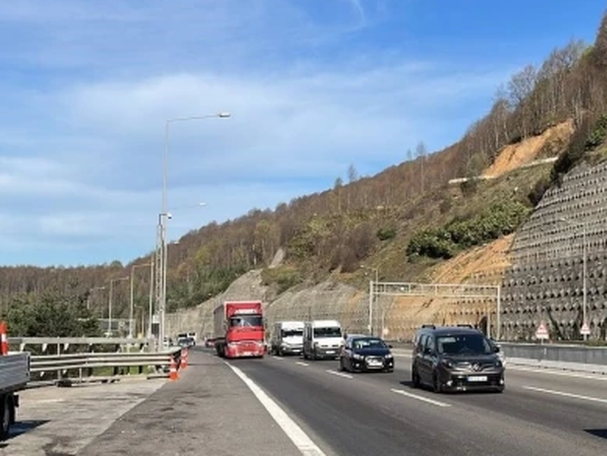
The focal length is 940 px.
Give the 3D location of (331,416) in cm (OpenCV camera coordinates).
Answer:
(56, 375, 1869)

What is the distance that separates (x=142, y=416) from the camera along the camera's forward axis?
760 inches

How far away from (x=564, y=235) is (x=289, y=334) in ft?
87.1

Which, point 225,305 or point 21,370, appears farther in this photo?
point 225,305

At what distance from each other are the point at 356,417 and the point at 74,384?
539 inches

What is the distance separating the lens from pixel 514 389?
83.6 feet

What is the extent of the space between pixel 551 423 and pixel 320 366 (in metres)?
28.5

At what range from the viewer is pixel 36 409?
2077 centimetres

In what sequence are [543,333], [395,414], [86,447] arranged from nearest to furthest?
[86,447]
[395,414]
[543,333]

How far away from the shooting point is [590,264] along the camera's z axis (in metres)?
65.6

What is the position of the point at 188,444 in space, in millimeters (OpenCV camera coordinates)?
(-1739, 3277, 14399)

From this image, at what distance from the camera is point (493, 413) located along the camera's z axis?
18.5 m

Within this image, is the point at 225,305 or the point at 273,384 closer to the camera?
the point at 273,384

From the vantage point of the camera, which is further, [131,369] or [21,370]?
[131,369]

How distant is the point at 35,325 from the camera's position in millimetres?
43115

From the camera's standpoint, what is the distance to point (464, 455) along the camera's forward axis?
12.6 metres

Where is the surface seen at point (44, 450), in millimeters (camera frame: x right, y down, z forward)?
(-3709, 3206, 13872)

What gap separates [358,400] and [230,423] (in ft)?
18.6

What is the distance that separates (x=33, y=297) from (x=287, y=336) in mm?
21389

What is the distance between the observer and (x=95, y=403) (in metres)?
22.7

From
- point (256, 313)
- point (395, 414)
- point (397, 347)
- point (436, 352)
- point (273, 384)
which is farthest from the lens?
point (397, 347)

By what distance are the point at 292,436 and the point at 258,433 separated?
2.64 ft

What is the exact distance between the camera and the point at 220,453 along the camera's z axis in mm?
13256
